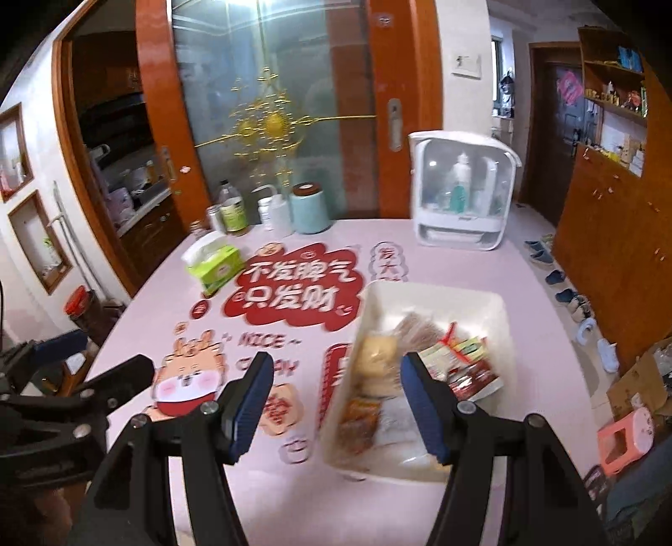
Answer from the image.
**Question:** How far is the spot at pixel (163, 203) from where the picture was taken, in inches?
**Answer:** Approx. 58.2in.

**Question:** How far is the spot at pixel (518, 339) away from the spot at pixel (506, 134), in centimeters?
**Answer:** Approx. 317.2cm.

